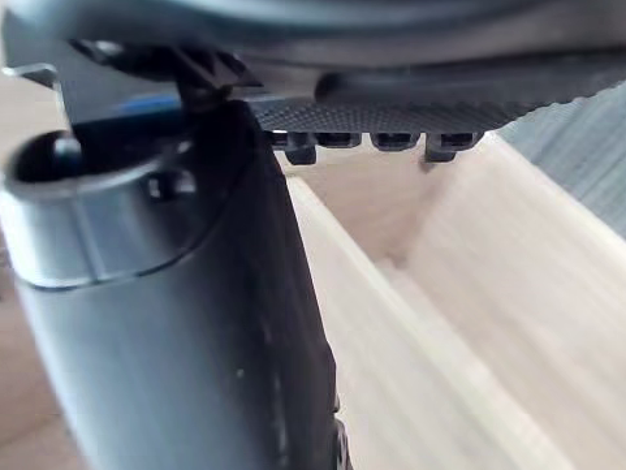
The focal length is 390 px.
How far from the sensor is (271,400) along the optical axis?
0.06m

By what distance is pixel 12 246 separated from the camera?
5.2 cm

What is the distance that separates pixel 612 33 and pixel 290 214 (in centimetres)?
5.0

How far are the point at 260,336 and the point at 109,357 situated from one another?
0.02 m

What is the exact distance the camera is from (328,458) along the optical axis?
78mm

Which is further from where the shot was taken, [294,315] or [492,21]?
[294,315]

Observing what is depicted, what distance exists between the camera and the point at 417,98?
0.06 m

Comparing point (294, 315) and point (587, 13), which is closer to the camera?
point (587, 13)

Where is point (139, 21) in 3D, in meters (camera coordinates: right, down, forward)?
(-0.021, -0.026, 0.048)

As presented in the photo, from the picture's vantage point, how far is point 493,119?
0.231ft

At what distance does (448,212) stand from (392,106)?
20.50 inches

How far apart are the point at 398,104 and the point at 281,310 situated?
3.8 cm

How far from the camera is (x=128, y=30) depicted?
1.97 inches

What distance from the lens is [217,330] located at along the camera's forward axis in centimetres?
5.4

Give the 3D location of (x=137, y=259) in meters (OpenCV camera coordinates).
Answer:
(-0.021, 0.003, 0.049)

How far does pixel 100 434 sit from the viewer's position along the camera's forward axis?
0.06m

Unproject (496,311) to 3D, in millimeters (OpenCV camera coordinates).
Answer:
(246, 103, 516)

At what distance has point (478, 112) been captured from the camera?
2.62 inches

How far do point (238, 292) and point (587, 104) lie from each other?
2.403 feet

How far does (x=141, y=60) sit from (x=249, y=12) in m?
0.02
